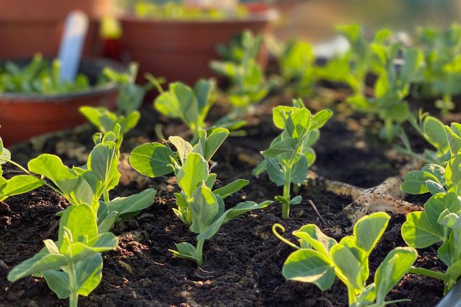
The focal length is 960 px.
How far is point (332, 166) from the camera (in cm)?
78.3
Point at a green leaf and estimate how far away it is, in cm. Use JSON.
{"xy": [37, 266], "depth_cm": 49.5}
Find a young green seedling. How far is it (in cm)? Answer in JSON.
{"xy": [194, 187], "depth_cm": 56.3}
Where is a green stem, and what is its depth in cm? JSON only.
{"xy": [42, 180], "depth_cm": 58.1}
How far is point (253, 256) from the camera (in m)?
0.579
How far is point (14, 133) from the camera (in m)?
0.856
